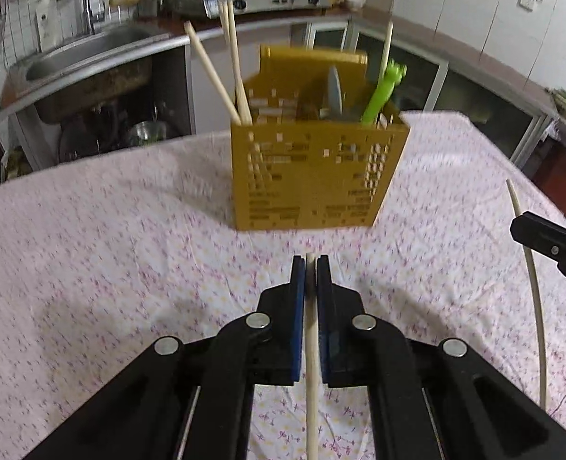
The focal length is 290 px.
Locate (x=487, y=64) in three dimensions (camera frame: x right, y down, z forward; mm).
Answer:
(978, -773, 978)

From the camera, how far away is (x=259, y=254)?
0.289 m

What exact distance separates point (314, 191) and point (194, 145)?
0.205 meters

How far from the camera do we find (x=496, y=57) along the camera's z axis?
1.143 m

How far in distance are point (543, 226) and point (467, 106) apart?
1.285m

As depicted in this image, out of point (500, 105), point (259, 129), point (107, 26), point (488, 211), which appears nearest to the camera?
point (259, 129)

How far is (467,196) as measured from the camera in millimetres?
358

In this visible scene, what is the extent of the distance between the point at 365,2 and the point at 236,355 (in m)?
2.157

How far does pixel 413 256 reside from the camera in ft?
0.970

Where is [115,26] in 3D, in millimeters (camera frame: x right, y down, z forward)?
(-711, -783, 825)

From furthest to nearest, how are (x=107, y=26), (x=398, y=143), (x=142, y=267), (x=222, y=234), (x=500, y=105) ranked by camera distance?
(x=500, y=105) → (x=107, y=26) → (x=222, y=234) → (x=142, y=267) → (x=398, y=143)

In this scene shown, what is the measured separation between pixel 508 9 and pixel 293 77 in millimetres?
1737

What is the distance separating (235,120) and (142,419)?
0.198m

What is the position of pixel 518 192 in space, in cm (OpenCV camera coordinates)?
(39.6, -5.0, 37.3)

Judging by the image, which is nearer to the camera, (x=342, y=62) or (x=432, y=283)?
(x=342, y=62)

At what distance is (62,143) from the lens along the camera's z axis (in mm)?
1038

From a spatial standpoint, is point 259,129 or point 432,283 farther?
point 432,283

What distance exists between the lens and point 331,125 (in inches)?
8.45

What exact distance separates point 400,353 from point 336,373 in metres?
0.017

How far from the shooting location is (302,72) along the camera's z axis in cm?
24.8

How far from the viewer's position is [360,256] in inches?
11.57

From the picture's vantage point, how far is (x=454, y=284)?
27.3 centimetres

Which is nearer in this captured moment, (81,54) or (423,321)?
(423,321)
